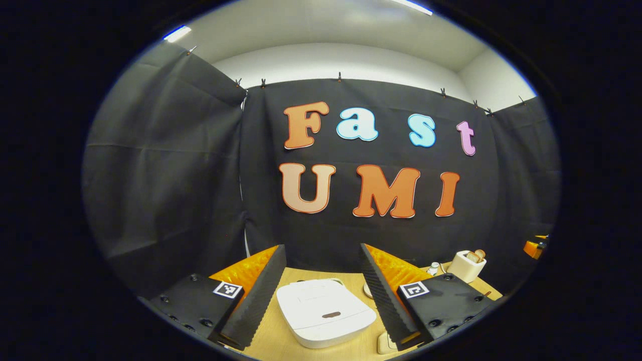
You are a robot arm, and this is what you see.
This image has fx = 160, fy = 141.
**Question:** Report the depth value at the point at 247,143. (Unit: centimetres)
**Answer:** Roughly 92.1 cm.

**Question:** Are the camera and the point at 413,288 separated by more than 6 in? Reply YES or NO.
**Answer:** NO

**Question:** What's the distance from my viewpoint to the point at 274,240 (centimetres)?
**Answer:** I'd estimate 91.8 cm.

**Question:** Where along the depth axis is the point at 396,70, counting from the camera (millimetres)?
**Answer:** 857 mm.

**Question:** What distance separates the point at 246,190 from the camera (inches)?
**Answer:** Its depth is about 36.1 in.

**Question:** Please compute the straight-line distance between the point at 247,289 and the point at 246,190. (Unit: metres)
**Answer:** About 0.950 m.

